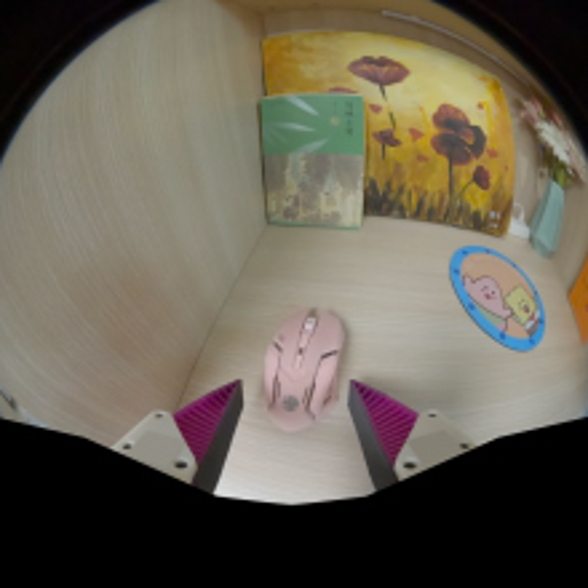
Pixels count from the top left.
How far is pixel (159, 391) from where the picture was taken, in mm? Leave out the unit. 177
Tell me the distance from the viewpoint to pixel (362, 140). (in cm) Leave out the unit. 29.0
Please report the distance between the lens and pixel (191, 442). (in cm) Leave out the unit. 7.9
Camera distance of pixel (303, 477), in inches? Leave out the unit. 5.8
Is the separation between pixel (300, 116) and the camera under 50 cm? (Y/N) Y
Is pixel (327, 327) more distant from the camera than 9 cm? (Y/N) Y
